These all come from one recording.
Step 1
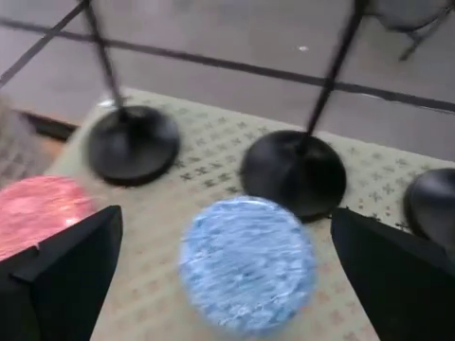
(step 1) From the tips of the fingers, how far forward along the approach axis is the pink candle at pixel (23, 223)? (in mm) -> Roughly 36 mm.
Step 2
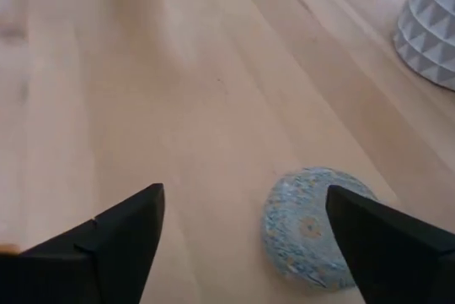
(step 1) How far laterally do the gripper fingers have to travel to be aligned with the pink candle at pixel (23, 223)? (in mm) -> Left by 98 mm.
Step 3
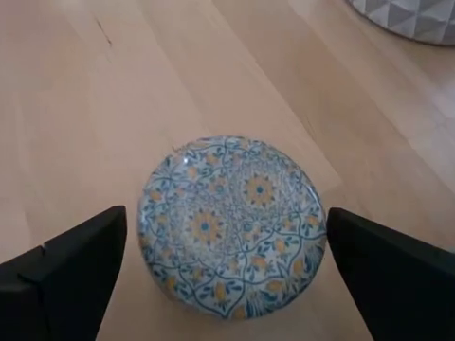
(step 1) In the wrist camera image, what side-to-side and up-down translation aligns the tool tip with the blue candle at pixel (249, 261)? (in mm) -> Right by 11 mm, then down by 33 mm.
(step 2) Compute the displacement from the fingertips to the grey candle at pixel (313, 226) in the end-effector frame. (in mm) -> Right by 35 mm, then down by 29 mm, then forward by 20 mm.
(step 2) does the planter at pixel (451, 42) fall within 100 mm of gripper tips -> Nope.
